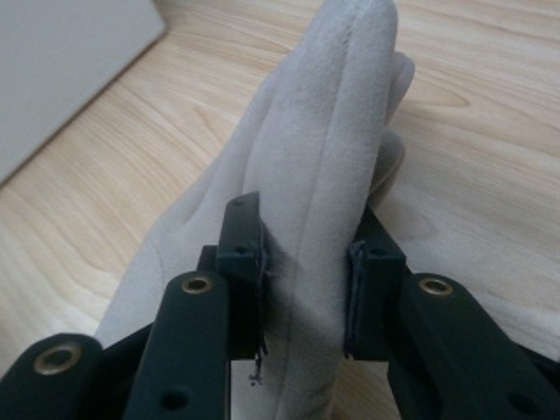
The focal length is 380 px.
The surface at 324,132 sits 83 mm from the camera.
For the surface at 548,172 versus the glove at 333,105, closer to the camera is the glove at 333,105.
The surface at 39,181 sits 212 mm from the camera.
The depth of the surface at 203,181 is 175 mm.
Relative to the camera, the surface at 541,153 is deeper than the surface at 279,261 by 66 mm.
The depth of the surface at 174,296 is 67 mm.
